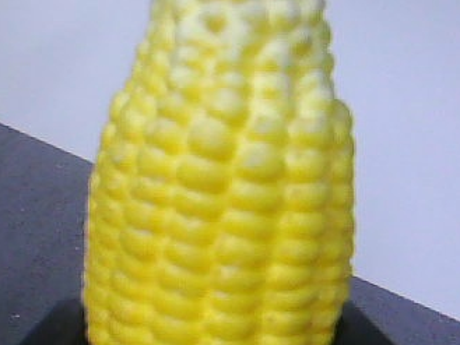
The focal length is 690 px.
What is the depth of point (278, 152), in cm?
8.9
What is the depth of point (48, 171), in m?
0.94
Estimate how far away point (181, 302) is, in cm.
9.2
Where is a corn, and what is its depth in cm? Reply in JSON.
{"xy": [220, 238], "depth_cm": 9.0}
